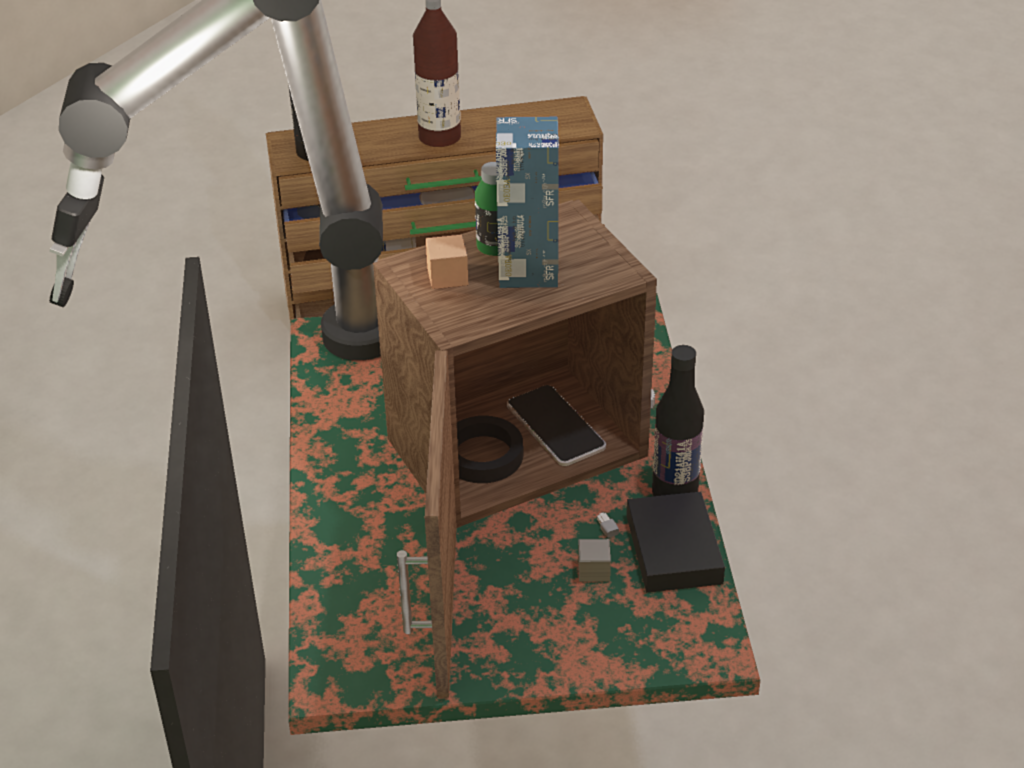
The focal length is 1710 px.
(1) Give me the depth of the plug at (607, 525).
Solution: about 215 cm
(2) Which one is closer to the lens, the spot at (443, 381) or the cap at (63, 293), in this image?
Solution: the spot at (443, 381)
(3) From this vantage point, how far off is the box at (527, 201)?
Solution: about 199 cm
